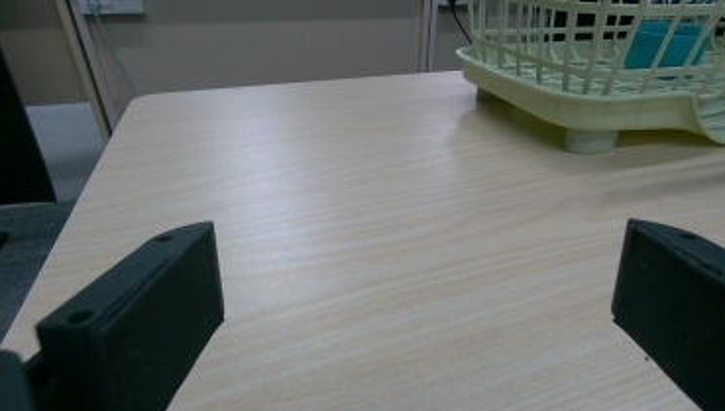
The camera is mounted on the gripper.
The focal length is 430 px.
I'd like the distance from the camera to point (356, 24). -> approximately 147.8 cm
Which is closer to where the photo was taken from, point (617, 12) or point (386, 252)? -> point (386, 252)
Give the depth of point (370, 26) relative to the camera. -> approximately 149.0 cm
